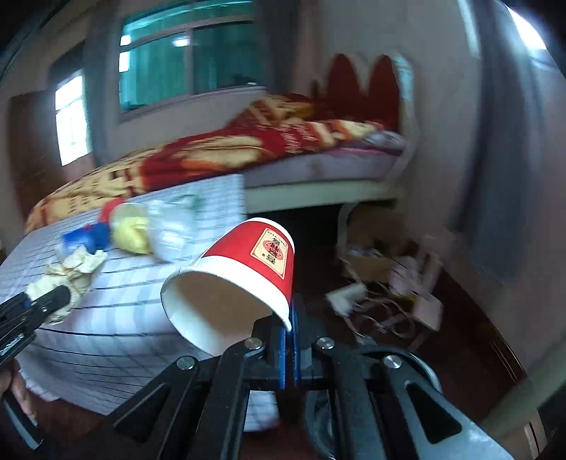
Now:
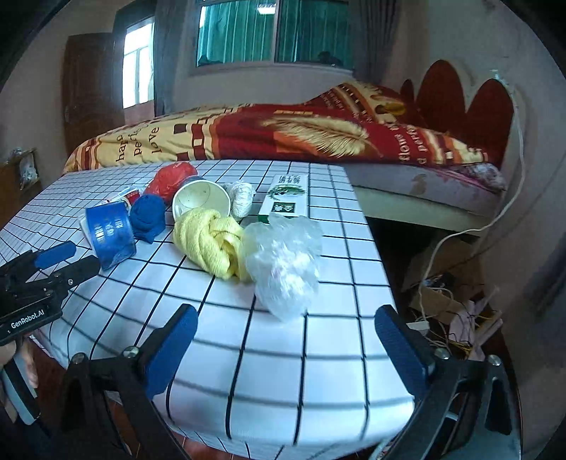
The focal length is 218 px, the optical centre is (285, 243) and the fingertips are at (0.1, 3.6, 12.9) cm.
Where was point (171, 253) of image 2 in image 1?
[116, 253]
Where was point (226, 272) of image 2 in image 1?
[142, 248]
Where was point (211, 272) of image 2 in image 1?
[134, 252]
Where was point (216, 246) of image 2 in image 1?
[132, 233]
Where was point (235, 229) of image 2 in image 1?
[142, 222]
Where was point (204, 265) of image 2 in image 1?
[129, 248]
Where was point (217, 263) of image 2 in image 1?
[134, 243]
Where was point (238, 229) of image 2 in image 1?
[143, 222]
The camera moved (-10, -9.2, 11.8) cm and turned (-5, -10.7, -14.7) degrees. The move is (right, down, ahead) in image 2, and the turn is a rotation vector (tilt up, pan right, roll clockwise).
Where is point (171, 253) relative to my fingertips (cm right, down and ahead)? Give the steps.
Match in image 1: (116, 253)
Lens distortion: too large to triangulate
Estimated depth ≈ 23.5 cm
Right of the camera ≈ -13.7 cm
Down from the camera ≈ 1.1 cm
From the fingertips = (right, down, depth) - fingertips = (-13.7, 1.1, 23.5) - (0.1, 3.6, 12.9) = (-13.8, -2.5, 10.6) cm
Between the fingers? no
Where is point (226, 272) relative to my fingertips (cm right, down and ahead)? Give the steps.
Match in image 1: (142, 248)
Lens distortion: too large to triangulate
Estimated depth ≈ 19.7 cm
Right of the camera = (x - centre x) · depth / focal length = (226 - 285) · 19.7 / 218 = -5.3 cm
Down from the camera = (y - centre y) · depth / focal length = (272 - 243) · 19.7 / 218 = 2.6 cm
From the fingertips = (right, down, depth) - fingertips = (-5.3, 2.6, 19.7) - (0.1, 3.6, 12.9) = (-5.4, -1.0, 6.8) cm
Between the fingers? no
